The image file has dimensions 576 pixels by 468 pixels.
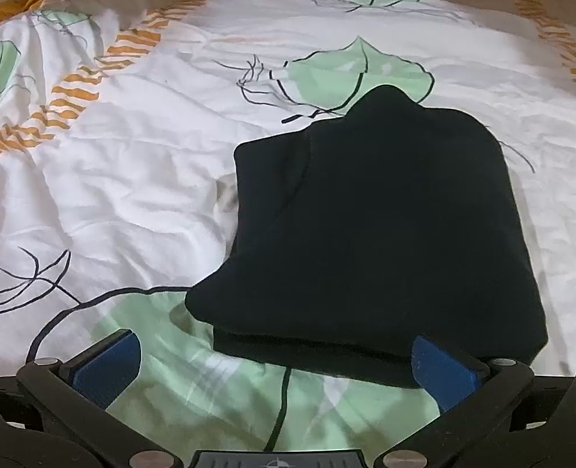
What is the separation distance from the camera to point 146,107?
0.516 m

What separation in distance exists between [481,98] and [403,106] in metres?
0.246

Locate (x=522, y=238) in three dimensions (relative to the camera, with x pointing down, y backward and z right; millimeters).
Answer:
(2, -273, 167)

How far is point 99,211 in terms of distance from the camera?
14.06 inches

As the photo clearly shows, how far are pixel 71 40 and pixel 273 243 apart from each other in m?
0.664

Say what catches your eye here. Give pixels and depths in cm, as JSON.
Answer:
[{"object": "bed", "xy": [109, 140], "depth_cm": 46.5}]

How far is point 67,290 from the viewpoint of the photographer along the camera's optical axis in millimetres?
228

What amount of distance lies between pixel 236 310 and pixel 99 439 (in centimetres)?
17.3

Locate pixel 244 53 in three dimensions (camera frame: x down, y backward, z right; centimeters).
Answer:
(-28.8, -63.9, -6.9)

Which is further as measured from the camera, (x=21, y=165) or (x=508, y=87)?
(x=508, y=87)

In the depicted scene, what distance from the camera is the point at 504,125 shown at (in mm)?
475

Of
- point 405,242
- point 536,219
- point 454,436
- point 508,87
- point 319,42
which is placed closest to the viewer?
point 454,436

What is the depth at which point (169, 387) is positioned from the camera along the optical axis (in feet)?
0.760

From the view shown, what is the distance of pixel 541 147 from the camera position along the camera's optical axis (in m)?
0.439

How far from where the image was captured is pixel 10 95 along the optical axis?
21.05 inches

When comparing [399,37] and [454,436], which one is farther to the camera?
[399,37]

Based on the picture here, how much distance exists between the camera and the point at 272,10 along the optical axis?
796 millimetres

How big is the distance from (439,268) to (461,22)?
66.6cm
